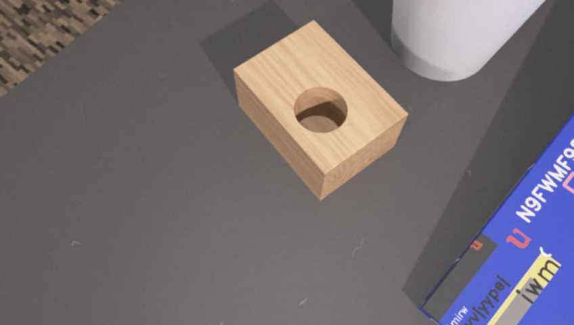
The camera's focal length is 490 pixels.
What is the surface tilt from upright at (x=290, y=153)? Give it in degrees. 0°.
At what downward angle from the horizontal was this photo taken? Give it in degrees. 65°.
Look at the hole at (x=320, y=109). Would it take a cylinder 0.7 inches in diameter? Yes.
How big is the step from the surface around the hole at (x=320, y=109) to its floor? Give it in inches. 1.1 inches.
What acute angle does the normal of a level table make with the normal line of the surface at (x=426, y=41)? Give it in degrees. 82°.
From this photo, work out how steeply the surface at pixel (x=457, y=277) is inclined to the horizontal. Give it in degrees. 9°.
